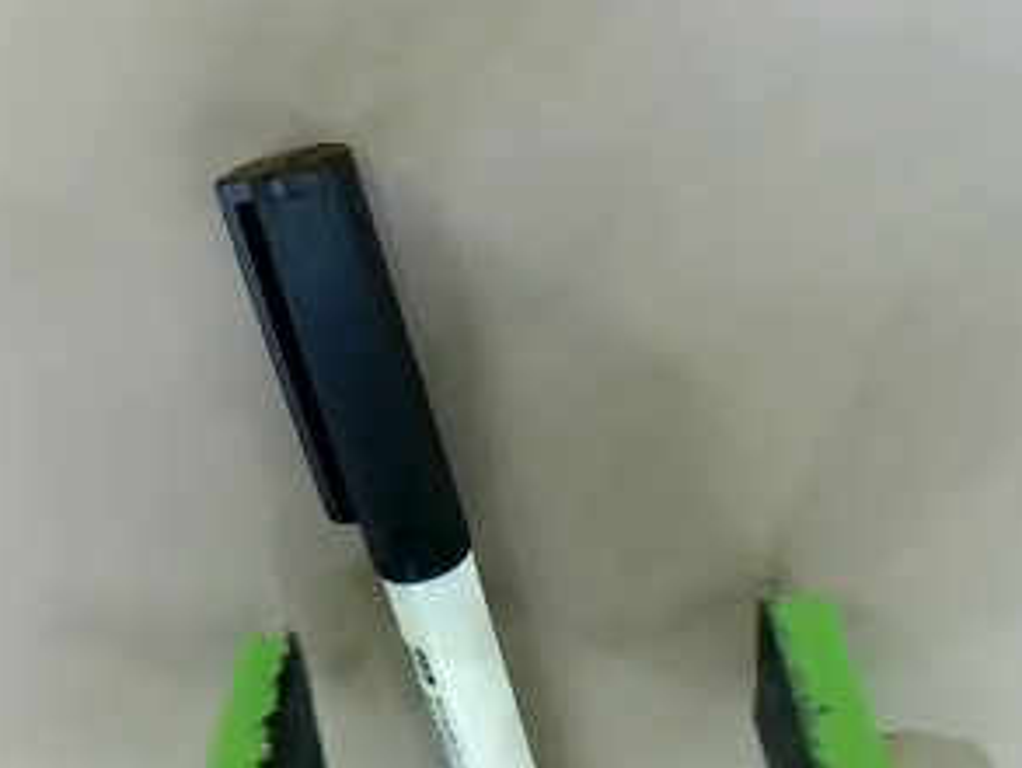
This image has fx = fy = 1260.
**Give your best guess for how wide the black cap is. Tell me briefly.**
Edge to edge, the black cap spans 1.5 cm.

**Depth of the black cap from the viewer? Tell me briefly.**
The range from the camera to the black cap is 12.9 cm.

